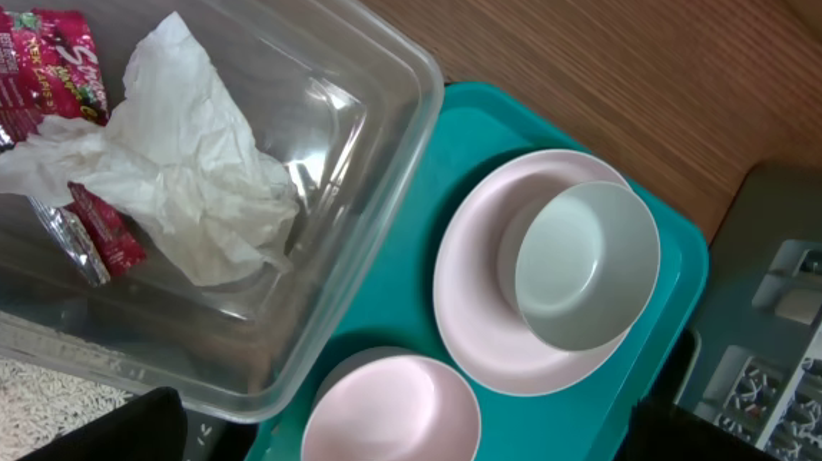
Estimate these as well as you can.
the red wrapper at <36, 62> offset left or right of the jaws ... 0.181 m to the left
the white tissue at <181, 162> offset from gripper (L/R) ... 0.120 m to the left
axial distance tip to the red wrapper at <36, 62> ... 0.169 m
camera depth of the white tissue at <181, 162> ... 0.243 m
Up/down (gripper camera) from the tool axis to the red wrapper at <36, 62> ... up
